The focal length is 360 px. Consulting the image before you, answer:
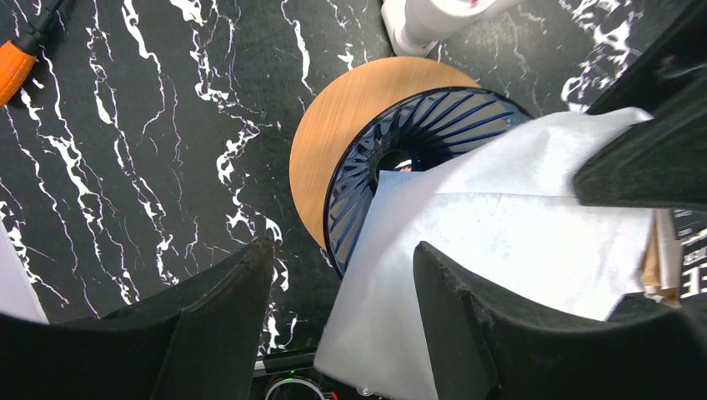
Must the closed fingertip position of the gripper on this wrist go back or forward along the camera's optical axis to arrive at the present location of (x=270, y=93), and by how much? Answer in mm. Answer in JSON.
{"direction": "forward", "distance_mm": 176}

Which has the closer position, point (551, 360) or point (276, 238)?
point (551, 360)

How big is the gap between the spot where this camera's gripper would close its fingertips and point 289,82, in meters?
0.220

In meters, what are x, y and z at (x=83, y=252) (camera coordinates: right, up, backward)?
(-0.277, -0.052, -0.375)

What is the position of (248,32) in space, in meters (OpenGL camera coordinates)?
(-0.087, 0.150, -0.314)

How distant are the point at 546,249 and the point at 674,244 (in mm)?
244

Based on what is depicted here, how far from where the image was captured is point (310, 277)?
14.42 inches

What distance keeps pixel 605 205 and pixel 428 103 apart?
0.232 feet

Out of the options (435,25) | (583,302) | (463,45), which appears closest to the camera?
(583,302)

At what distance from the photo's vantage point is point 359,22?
307 mm

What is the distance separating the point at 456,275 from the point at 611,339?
6.0 cm

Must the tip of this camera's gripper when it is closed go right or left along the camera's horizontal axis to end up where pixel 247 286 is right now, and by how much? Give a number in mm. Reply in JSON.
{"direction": "left", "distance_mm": 29}

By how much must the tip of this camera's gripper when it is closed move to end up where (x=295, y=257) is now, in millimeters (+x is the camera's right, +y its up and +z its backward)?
(-49, -36, -213)

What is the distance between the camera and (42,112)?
1.119 feet

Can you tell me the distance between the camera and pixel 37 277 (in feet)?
1.263

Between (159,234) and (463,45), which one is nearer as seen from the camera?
(463,45)

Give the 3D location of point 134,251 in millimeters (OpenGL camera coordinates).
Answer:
(-220, -49, -371)

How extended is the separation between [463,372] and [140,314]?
7.4 centimetres

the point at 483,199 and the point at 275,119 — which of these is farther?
the point at 275,119

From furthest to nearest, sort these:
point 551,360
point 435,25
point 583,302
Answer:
point 435,25 → point 583,302 → point 551,360

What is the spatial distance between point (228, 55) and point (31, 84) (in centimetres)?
19.3

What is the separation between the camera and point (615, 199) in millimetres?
121

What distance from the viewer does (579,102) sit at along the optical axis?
313 mm

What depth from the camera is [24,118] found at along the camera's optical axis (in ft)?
1.126

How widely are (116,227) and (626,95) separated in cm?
41.8

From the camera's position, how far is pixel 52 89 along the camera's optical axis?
335 millimetres

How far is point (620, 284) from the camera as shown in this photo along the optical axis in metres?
0.115
